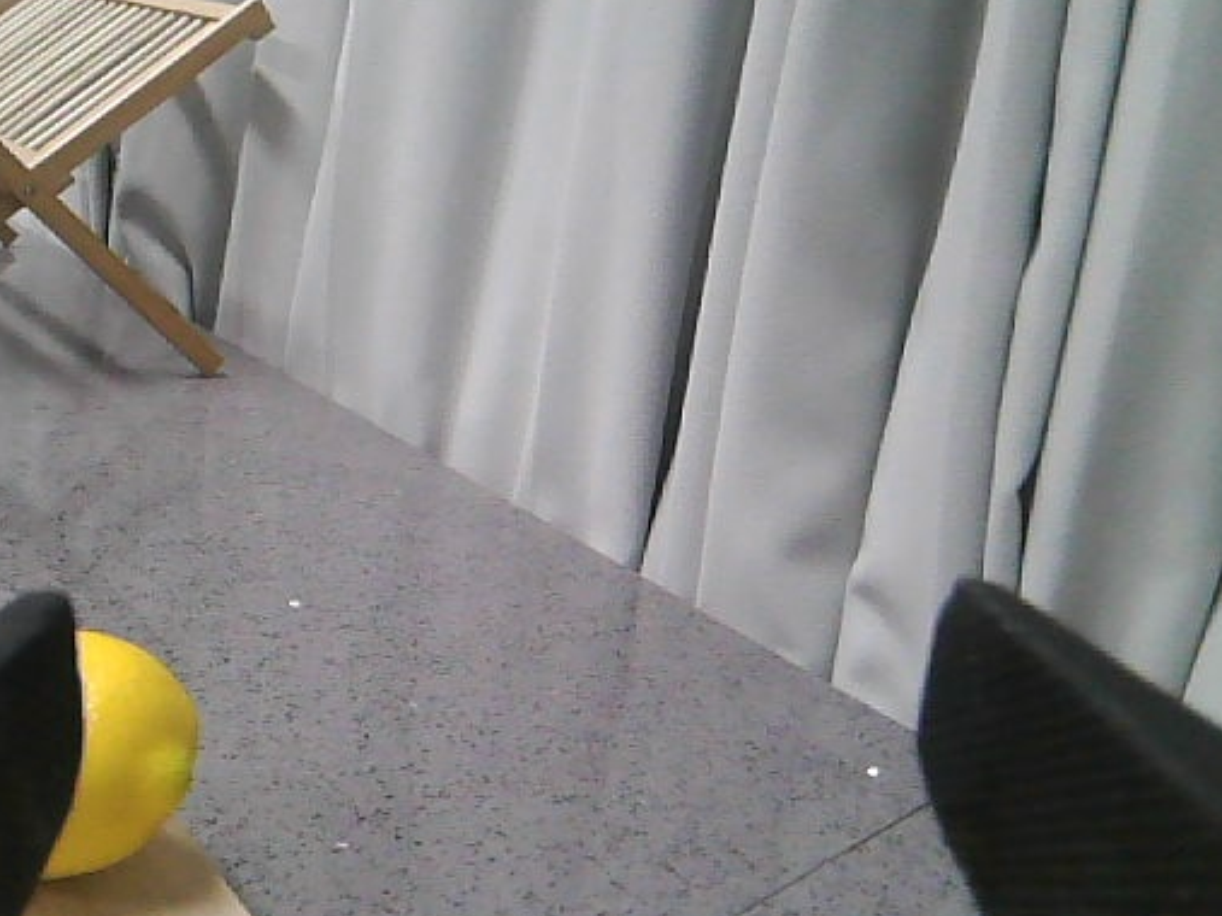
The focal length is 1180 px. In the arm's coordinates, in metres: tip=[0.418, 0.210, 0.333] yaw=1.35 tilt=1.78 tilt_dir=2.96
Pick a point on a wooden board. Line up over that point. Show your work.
Wooden board: pixel (162, 902)
Where the gripper would land: below the image
Gap right in the image ≈ -0.073 m
Gap up in the image ≈ 0.196 m
Image right, in the arm's axes = (cos(yaw), sin(yaw)) = (cos(1.35), sin(1.35)) = (0.219, 0.976)
Image up, in the arm's axes = (-sin(yaw), cos(yaw)) = (-0.976, 0.219)
Move = gap right × image right + gap up × image up = -0.073 × (0.219, 0.976) + 0.196 × (-0.976, 0.219) = (-0.207, -0.028) m
Goal = tip + move = (0.418, 0.210) + (-0.207, -0.028) = (0.211, 0.182) m
Length of the move = √((-0.207)² + (-0.028)²) = 0.209 m
Already lined up (within 0.02 m)? 0.209 ≥ 0.02, so no
